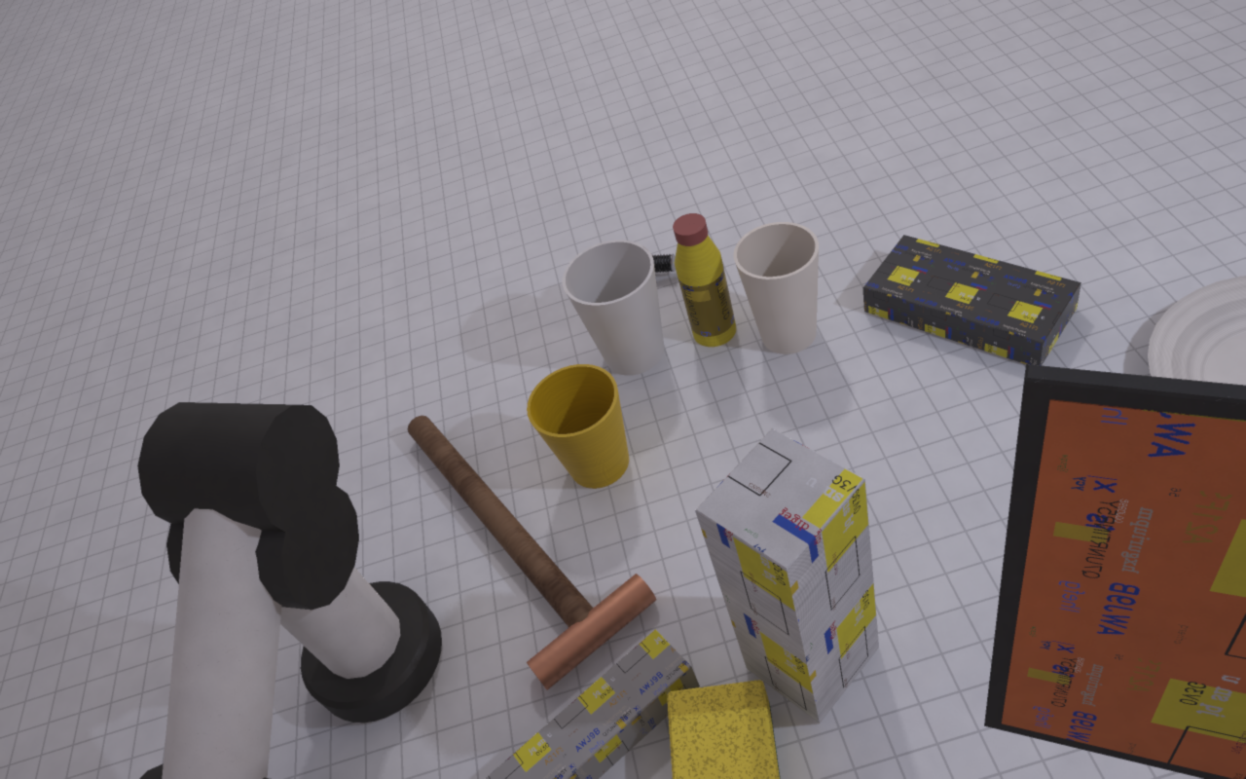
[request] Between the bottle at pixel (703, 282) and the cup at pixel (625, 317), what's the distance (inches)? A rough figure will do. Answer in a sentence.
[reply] I'd say 3 in.
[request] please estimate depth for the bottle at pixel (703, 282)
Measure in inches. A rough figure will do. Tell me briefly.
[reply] Close to 34 in.
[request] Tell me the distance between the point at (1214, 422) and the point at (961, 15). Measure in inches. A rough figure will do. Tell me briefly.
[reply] Close to 41 in.
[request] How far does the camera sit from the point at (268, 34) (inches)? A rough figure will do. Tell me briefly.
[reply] Looks like 66 in.
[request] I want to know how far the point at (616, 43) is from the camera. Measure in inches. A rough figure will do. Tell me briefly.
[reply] Maybe 54 in.
